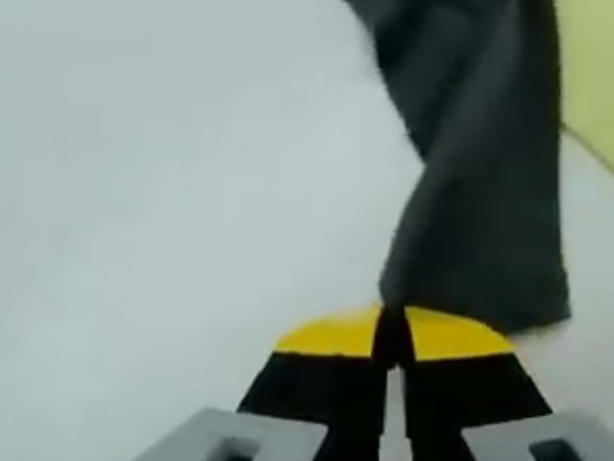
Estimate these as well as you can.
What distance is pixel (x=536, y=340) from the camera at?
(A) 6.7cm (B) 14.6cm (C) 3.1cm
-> (B) 14.6cm
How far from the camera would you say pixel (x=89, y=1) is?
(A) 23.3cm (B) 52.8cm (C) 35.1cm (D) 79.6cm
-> (A) 23.3cm
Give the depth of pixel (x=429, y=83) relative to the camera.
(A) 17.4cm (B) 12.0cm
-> (A) 17.4cm
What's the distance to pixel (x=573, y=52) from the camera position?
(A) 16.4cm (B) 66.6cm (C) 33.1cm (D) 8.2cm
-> (A) 16.4cm
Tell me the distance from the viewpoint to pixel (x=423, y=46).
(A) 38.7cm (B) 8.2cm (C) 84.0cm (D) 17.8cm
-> (D) 17.8cm
